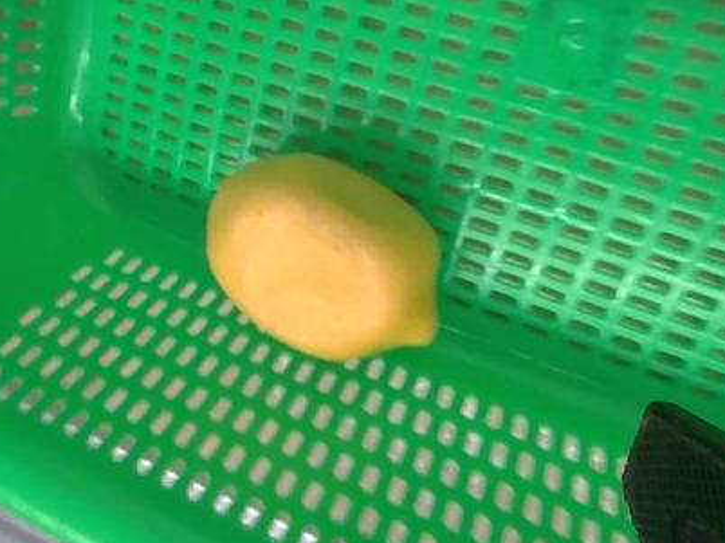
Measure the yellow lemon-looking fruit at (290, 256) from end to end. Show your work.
Actual size: about 6.2 cm
Opposite edges: (208, 256), (439, 256)
Size in the image = 439 - 208 = 231 px
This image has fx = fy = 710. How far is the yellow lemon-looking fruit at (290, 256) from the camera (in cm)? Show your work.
Distance from the camera = focal length * actual size / size in the image = 710 * 6.2 / 231 = 19.1 cm
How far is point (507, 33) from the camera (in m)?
0.190
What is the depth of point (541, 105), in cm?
19.0
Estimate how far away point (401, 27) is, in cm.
19.8
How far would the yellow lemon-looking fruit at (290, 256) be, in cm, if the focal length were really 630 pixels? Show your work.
Distance from the camera = focal length * actual size / size in the image = 630 * 6.2 / 231 = 16.9 cm
